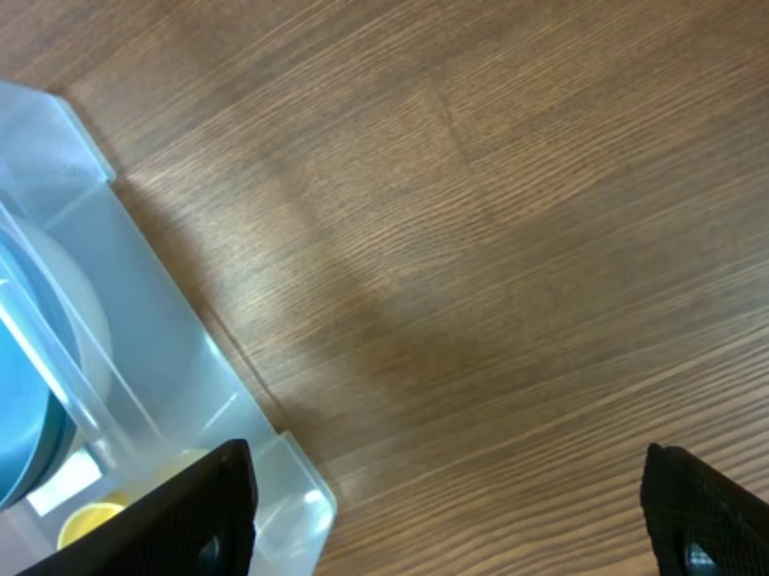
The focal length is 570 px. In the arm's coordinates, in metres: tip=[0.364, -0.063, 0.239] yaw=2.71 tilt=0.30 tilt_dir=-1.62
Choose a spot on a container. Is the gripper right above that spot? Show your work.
Container: pixel (11, 167)
Going straight down, the gripper lands at: (513, 257)
Offset right in the picture ≈ -0.256 m
Offset up in the picture ≈ 0.053 m
Picture right, in the arm's axes = (cos(yaw), sin(yaw)) = (cos(2.71), sin(2.71)) = (-0.908, 0.418)
Picture up, in the arm's axes = (-sin(yaw), cos(yaw)) = (-0.418, -0.908)
Move = offset right · picture right + offset up · picture up = -0.256 · (-0.908, 0.418) + 0.053 · (-0.418, -0.908) = (0.210, -0.155) m
Target = tip + move = (0.364, -0.063) + (0.210, -0.155) = (0.574, -0.218) m
Length of the move = √(0.210² + (-0.155)²) = 0.261 m
Lined up (within 0.02 m)? 0.261 ≥ 0.02, so no
